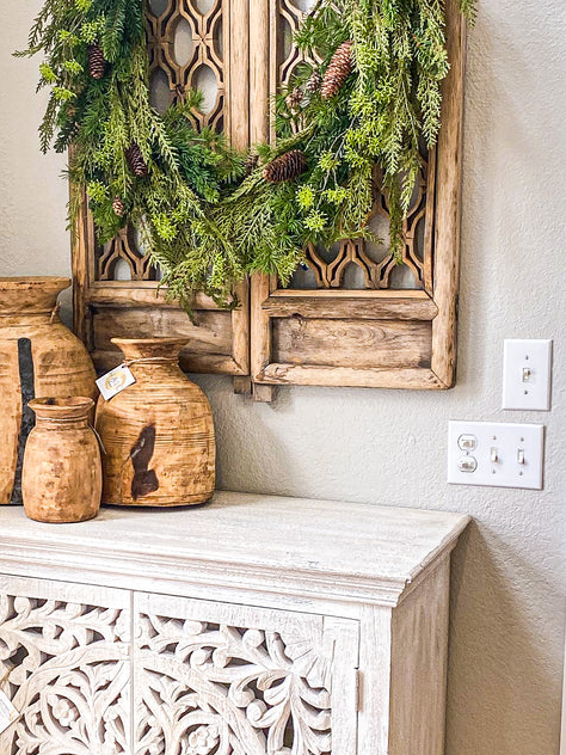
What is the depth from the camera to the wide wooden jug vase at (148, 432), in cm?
218.9
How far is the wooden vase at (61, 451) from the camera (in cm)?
208.2
